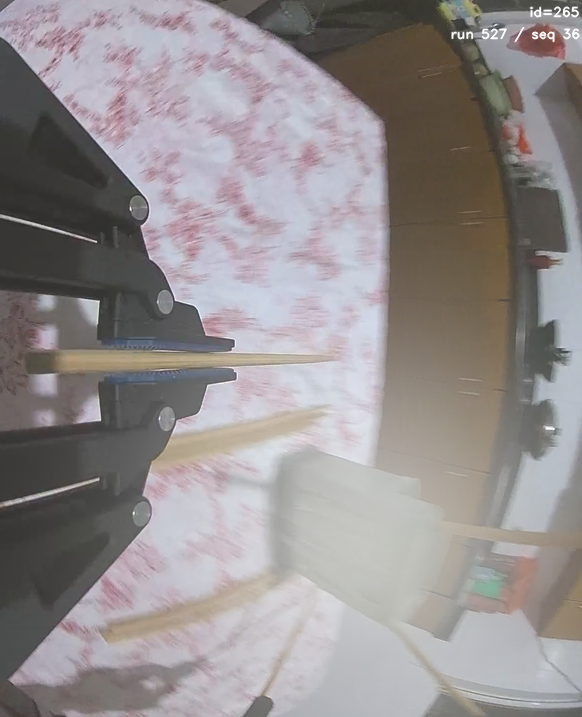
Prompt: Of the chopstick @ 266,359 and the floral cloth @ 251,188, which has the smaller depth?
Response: The chopstick.

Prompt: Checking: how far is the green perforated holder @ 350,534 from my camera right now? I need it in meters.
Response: 0.203 m.

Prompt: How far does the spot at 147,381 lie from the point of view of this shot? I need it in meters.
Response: 0.074 m.

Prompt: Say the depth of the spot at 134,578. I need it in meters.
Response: 0.164 m.

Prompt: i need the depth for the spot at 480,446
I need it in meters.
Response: 1.120 m.

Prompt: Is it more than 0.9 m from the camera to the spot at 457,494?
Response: Yes.

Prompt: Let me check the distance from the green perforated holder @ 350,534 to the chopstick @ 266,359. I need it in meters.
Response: 0.154 m.

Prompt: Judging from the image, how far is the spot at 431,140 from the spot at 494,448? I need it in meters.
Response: 1.552 m.

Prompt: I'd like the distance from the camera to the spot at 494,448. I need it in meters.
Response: 1.074 m.

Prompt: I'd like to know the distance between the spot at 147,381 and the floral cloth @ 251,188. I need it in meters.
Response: 0.195 m.

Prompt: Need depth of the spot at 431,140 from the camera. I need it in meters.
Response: 1.179 m.

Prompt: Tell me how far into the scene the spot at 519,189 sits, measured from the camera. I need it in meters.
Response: 1.241 m.

